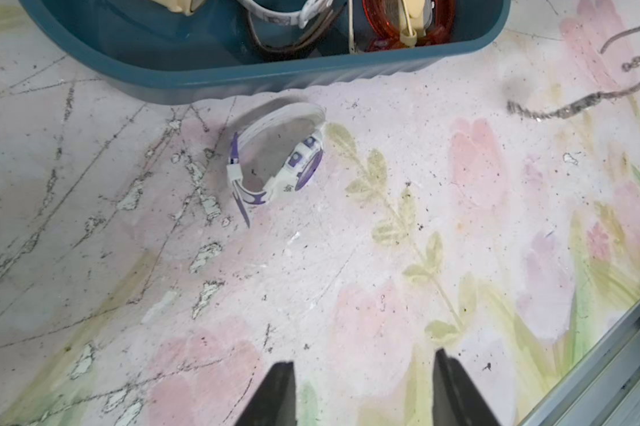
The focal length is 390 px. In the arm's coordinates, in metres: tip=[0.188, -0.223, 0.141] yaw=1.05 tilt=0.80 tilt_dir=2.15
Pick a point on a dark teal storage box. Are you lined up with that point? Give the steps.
Dark teal storage box: pixel (172, 58)
Going straight down, the gripper lands at: (264, 316)
Gap right in the image ≈ -0.058 m
Gap up in the image ≈ 0.127 m
Image right, in the arm's axes = (cos(yaw), sin(yaw)) = (cos(1.05), sin(1.05)) = (0.498, 0.867)
Image up, in the arm's axes = (-sin(yaw), cos(yaw)) = (-0.867, 0.498)
Move = gap right × image right + gap up × image up = -0.058 × (0.498, 0.867) + 0.127 × (-0.867, 0.498) = (-0.139, 0.013) m
New position = tip + move = (0.188, -0.223) + (-0.139, 0.013) = (0.049, -0.210) m
Length of the move = √((-0.139)² + 0.013²) = 0.140 m
Lined up (within 0.02 m)? 0.140 ≥ 0.02, so no
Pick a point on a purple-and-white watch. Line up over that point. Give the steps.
Purple-and-white watch: pixel (306, 156)
Going straight down, the gripper lands at: (264, 316)
Gap right in the image ≈ 0.010 m
Gap up in the image ≈ 0.077 m
Image right, in the arm's axes = (cos(yaw), sin(yaw)) = (cos(1.05), sin(1.05)) = (0.498, 0.867)
Image up, in the arm's axes = (-sin(yaw), cos(yaw)) = (-0.867, 0.498)
Move = gap right × image right + gap up × image up = 0.010 × (0.498, 0.867) + 0.077 × (-0.867, 0.498) = (-0.062, 0.047) m
New position = tip + move = (0.188, -0.223) + (-0.062, 0.047) = (0.126, -0.176) m
Length of the move = √((-0.062)² + 0.047²) = 0.078 m
Already lined up (within 0.02 m)? 0.078 ≥ 0.02, so no
